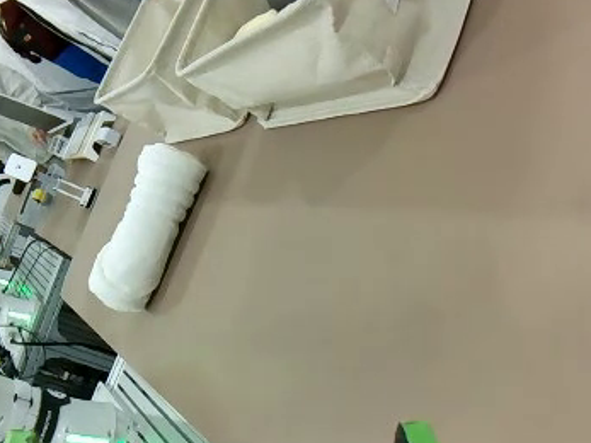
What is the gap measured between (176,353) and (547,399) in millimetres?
435

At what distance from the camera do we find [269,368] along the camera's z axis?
19.22 inches

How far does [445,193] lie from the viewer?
1.358ft

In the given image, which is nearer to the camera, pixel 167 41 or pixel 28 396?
pixel 167 41

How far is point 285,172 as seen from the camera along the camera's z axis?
1.989 ft

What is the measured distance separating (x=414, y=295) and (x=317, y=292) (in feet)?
0.346

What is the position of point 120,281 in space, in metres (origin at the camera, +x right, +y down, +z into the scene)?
(-0.208, 0.070, 0.710)

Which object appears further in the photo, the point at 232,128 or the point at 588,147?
the point at 232,128

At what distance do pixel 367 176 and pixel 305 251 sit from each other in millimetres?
83

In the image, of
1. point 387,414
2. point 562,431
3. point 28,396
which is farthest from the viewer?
point 28,396

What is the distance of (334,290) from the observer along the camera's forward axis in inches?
18.44

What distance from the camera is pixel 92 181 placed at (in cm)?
198.9

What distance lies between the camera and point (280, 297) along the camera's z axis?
1.718ft

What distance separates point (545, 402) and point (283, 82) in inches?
13.36

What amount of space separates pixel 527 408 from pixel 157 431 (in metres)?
0.732

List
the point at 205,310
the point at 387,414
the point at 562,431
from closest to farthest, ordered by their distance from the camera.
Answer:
1. the point at 562,431
2. the point at 387,414
3. the point at 205,310

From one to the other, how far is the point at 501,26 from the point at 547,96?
92mm

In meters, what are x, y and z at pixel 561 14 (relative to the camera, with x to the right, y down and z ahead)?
(0.186, -0.146, 0.388)

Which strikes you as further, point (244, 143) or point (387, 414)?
point (244, 143)

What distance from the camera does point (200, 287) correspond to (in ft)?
2.146

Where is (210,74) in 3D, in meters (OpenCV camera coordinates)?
(-0.077, -0.138, 0.561)

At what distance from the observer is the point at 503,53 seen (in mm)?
421

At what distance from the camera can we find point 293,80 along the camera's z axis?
50.6 cm
